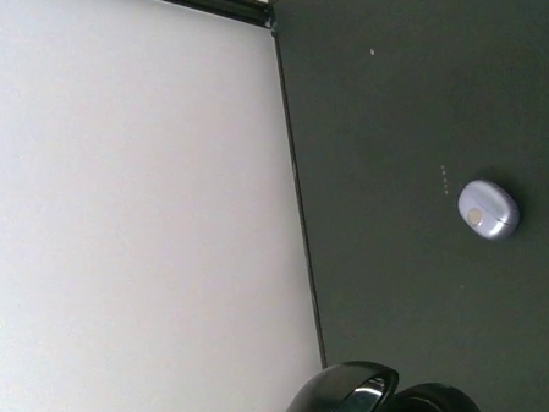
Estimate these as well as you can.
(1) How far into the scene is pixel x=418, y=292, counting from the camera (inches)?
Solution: Around 22 inches
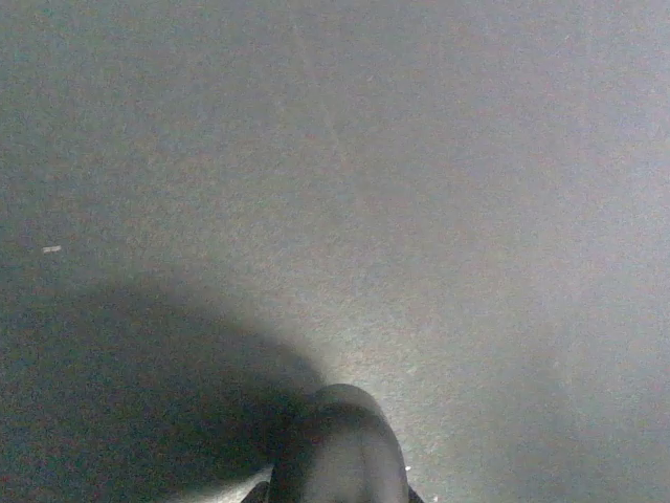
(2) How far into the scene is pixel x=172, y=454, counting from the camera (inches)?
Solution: Around 4 inches
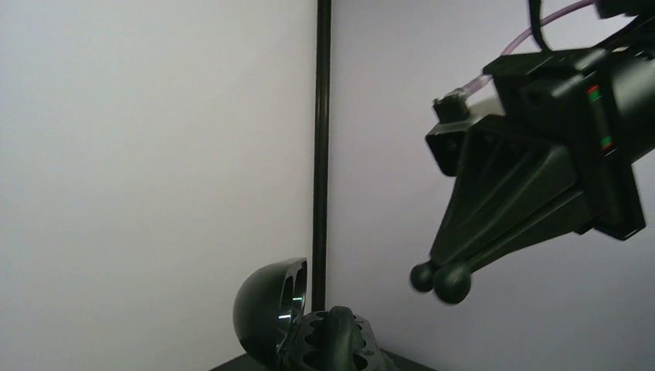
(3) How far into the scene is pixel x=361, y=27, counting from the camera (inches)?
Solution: Around 33 inches
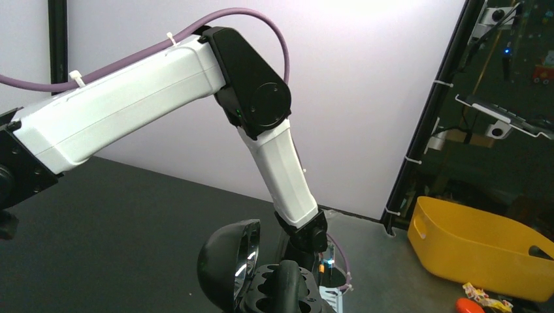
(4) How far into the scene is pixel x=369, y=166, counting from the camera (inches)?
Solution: Around 31 inches
